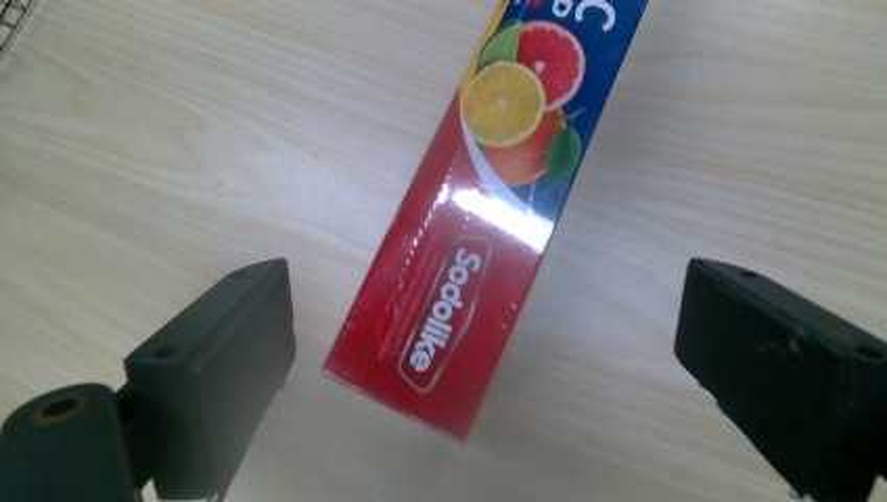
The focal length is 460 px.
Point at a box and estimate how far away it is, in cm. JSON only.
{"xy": [431, 318], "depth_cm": 14.6}
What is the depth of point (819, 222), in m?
0.185
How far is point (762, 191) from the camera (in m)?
0.190
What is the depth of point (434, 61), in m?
0.220
